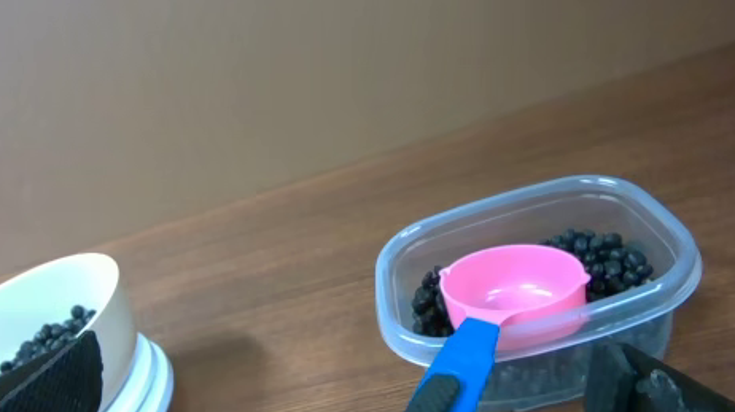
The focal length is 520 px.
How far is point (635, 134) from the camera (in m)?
0.48
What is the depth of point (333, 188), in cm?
59.6
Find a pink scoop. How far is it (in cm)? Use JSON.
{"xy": [511, 283], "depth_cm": 29.8}
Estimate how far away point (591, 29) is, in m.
0.57
